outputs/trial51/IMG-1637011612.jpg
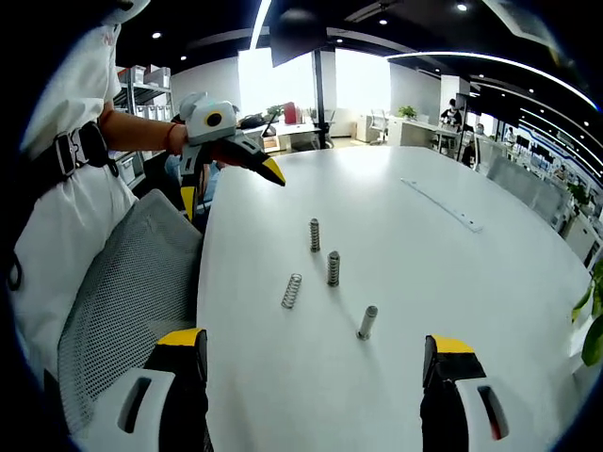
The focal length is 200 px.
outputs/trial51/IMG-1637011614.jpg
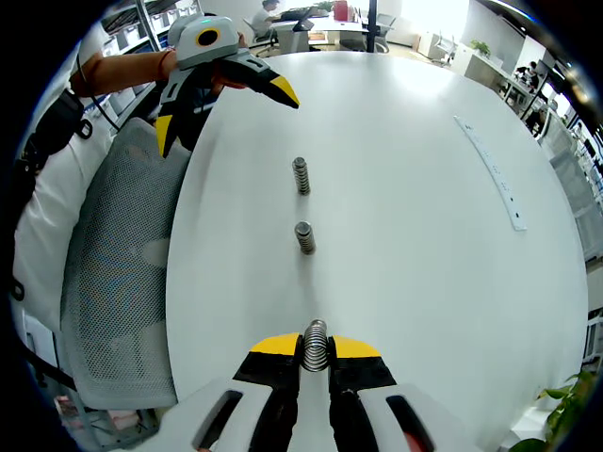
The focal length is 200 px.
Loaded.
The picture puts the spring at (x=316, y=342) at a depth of 10 cm.
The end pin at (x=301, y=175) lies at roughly 21 cm from the camera.
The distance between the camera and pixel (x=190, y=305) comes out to 21 cm.
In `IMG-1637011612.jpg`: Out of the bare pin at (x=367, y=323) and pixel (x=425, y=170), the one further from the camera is pixel (x=425, y=170).
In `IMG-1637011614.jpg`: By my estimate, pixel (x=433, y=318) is 19 cm from the camera.
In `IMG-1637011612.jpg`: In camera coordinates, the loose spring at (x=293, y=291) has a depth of 27 cm.
